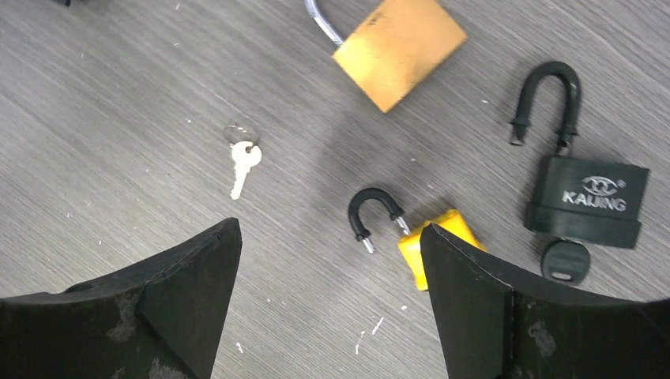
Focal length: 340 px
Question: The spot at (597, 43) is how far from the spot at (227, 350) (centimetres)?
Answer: About 34.0 cm.

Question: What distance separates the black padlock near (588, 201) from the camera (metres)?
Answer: It's about 0.195 m away.

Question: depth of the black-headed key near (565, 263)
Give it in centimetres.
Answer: Looks like 21.0 cm.

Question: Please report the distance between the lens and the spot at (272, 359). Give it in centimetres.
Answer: Its depth is about 27.5 cm.

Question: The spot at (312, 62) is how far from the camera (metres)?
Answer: It's roughly 0.231 m from the lens.

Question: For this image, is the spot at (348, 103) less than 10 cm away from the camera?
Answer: no

